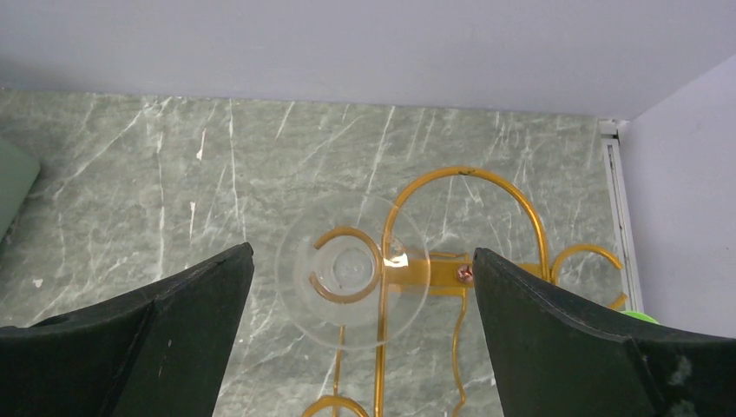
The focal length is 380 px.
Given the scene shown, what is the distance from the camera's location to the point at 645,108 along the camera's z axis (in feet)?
1.855

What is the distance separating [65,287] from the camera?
1.554 feet

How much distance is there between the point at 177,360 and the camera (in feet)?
0.309

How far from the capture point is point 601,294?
0.523m

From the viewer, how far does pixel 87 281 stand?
0.477m

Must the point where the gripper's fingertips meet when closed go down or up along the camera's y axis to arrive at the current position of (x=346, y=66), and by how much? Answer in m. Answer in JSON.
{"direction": "up", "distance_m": 0.201}

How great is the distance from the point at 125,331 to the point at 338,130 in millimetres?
498

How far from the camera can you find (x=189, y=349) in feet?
0.328

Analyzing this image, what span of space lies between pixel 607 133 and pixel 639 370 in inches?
26.08

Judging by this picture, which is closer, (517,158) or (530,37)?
(530,37)

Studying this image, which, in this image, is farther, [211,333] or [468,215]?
[468,215]

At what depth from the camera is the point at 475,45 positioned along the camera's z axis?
448 mm

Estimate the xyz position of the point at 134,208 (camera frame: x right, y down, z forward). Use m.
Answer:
(-0.324, 0.002, 0.504)

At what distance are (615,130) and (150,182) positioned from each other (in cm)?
71.2

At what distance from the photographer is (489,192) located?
1.796ft

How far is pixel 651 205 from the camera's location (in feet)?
1.827

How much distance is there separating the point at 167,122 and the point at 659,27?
0.628 m

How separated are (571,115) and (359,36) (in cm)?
36.5

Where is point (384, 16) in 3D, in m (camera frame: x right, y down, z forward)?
(0.011, -0.206, 0.408)

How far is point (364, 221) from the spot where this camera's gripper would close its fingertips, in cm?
36.8

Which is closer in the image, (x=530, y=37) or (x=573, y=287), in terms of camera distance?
(x=530, y=37)

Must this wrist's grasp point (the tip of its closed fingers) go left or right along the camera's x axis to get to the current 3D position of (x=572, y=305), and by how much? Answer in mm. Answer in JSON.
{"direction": "right", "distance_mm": 52}

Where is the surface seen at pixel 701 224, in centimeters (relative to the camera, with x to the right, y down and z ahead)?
(41.8, 2.3, 47.6)

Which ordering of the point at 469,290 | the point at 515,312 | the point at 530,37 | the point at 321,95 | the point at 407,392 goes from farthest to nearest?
the point at 321,95
the point at 469,290
the point at 407,392
the point at 530,37
the point at 515,312

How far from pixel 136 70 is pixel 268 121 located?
0.180m

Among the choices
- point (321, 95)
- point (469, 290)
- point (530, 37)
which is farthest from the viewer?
point (321, 95)

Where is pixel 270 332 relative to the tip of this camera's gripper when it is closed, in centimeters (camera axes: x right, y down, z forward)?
(-12.7, 14.1, 32.9)
